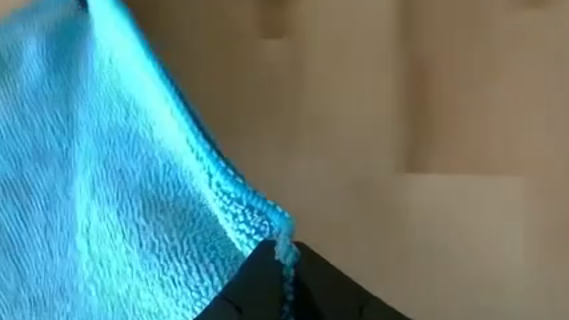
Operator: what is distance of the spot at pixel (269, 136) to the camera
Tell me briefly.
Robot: From where the picture was taken, the spot at pixel (269, 136) is about 6.6 inches away.
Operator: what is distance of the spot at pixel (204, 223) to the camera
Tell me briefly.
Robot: From where the picture was taken, the spot at pixel (204, 223) is about 5.9 inches away.
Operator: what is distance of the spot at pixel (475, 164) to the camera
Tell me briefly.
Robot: From where the picture was taken, the spot at pixel (475, 164) is about 6.3 inches away.
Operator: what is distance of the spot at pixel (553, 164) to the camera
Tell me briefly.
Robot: From where the picture was taken, the spot at pixel (553, 164) is about 6.2 inches away.
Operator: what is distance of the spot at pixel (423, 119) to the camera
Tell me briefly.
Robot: From where the picture was taken, the spot at pixel (423, 119) is about 6.5 inches away.
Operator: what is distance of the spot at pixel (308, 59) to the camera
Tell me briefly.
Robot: From where the picture was taken, the spot at pixel (308, 59) is about 6.9 inches away.
